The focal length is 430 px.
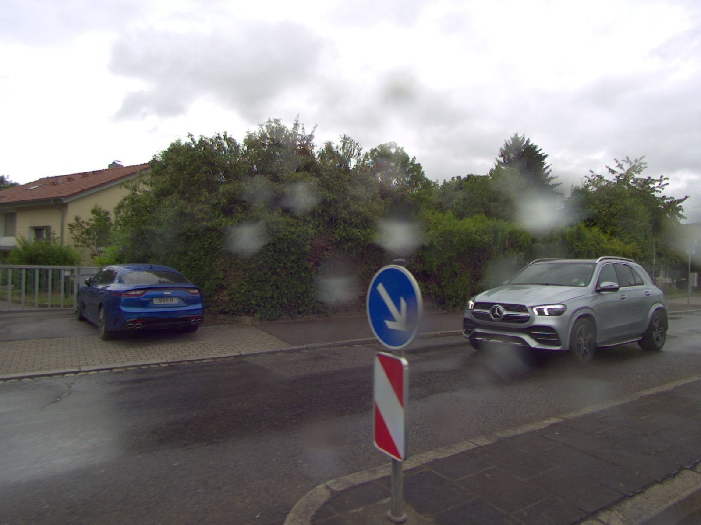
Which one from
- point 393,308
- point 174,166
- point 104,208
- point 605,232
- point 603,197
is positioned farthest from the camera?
point 603,197

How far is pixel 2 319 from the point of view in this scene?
9.13 metres

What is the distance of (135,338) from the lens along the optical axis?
7.87 meters

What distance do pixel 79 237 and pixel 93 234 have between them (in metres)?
1.53

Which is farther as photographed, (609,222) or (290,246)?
(609,222)

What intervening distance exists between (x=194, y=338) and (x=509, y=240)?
12261mm

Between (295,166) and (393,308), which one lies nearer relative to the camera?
(393,308)

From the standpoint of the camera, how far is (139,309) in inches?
299

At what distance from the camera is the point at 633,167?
39.5 m

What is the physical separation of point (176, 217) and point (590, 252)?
17.3m

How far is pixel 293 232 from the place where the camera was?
10723 millimetres

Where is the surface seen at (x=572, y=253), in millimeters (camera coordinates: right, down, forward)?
(9394, -364, 18823)

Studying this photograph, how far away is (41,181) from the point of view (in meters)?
28.5

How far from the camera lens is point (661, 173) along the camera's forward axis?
127 feet

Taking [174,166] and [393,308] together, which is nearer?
[393,308]

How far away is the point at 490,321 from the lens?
25.8 feet

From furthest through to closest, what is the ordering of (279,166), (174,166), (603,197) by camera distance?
(603,197) → (279,166) → (174,166)

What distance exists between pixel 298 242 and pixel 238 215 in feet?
5.34

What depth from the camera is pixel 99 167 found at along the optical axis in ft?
96.0

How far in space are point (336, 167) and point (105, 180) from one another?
18.3m

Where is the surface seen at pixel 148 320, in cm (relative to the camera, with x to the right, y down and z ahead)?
(-370, 101, 769)

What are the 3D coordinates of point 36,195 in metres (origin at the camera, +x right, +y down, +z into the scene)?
(-17.23, -3.55, 22.80)

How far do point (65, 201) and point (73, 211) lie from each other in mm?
656
